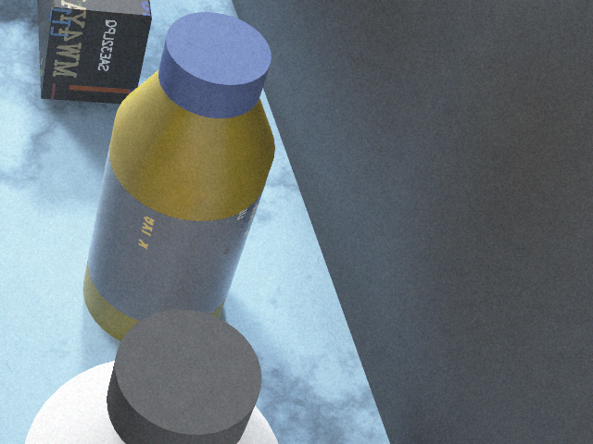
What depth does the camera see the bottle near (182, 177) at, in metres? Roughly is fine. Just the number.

0.34

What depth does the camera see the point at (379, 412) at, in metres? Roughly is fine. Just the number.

0.41

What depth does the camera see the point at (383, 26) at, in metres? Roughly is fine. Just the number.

0.39

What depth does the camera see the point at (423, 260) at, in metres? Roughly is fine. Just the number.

0.37

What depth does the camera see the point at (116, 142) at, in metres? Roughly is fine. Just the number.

0.35

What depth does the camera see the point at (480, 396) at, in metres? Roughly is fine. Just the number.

0.34

